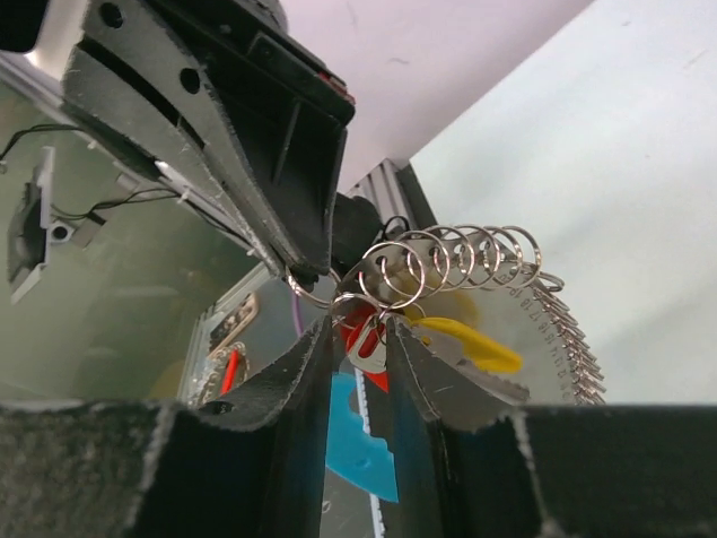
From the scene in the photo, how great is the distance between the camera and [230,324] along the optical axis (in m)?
0.842

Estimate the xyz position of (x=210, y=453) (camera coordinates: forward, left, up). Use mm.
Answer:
(42, 14, -18)

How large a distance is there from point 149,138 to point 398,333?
121mm

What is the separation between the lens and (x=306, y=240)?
0.153 m

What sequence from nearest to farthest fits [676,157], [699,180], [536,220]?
[699,180] → [676,157] → [536,220]

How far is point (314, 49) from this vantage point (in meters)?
0.667

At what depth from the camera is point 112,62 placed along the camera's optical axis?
162mm

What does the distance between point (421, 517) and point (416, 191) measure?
621 mm

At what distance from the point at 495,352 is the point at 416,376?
0.091 metres

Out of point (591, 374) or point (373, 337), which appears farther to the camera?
point (591, 374)

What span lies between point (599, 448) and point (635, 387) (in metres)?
0.342

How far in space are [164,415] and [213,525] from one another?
1.7 cm

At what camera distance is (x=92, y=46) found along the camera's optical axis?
15.7 cm

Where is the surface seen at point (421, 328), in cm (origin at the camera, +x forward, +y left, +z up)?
(16.4, -2.3, -2.2)

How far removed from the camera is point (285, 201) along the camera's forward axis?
6.18 inches

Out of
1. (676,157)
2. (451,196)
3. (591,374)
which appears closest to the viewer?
(591,374)

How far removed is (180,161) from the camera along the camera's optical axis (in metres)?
0.163

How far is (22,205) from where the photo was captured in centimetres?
66.8

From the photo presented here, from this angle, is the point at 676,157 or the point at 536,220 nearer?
the point at 676,157

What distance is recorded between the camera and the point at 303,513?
0.078m

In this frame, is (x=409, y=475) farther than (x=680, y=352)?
No

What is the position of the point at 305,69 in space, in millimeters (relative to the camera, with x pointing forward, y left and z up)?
(183, 22, 82)

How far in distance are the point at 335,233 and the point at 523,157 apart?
0.255 m
